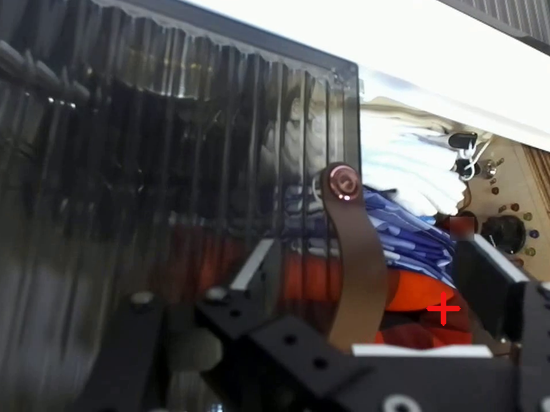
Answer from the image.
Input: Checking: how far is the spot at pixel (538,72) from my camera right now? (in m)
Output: 0.262
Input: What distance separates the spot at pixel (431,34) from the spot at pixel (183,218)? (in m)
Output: 0.163
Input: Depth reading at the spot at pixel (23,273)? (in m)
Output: 0.147
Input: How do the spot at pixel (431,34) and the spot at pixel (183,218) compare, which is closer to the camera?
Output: spot at pixel (183,218)
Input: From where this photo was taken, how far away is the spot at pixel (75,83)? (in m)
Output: 0.168
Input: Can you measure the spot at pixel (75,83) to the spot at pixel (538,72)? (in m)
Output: 0.265
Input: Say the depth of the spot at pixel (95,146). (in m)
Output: 0.165
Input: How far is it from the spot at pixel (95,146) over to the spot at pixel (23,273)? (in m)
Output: 0.053
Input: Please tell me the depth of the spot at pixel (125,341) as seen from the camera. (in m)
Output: 0.096
